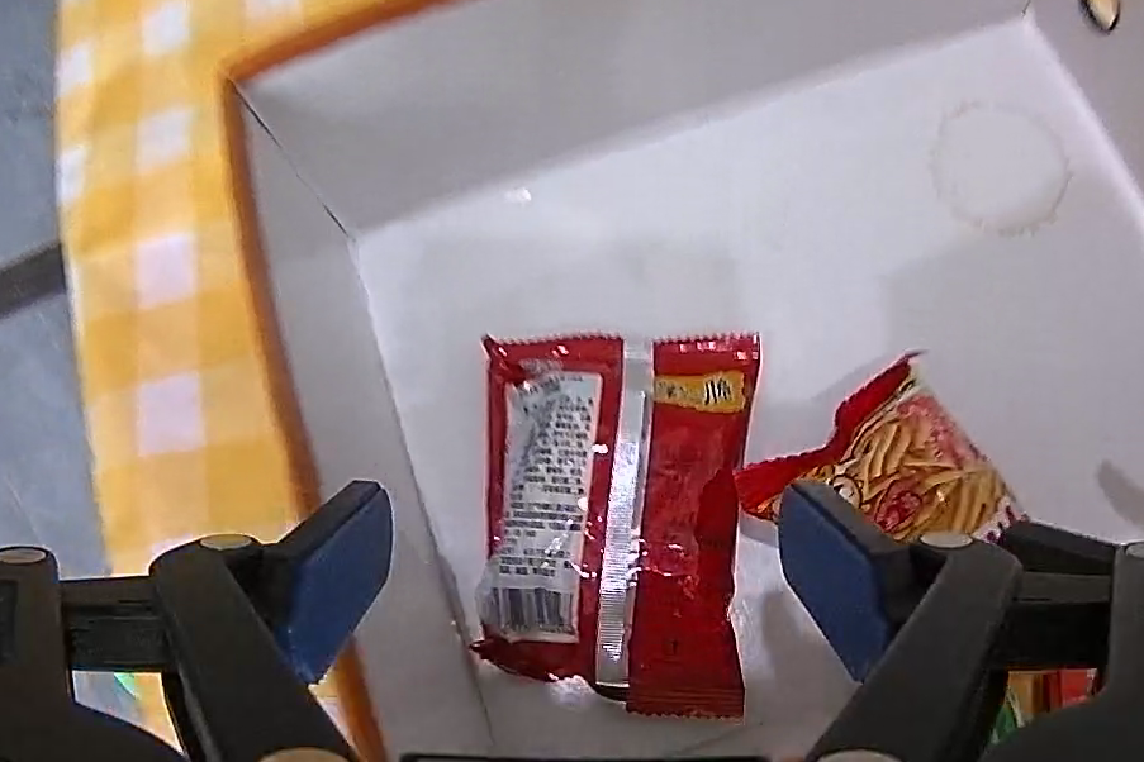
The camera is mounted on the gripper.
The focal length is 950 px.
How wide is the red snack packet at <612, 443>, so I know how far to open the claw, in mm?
73 mm

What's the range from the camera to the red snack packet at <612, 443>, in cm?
27.5 cm

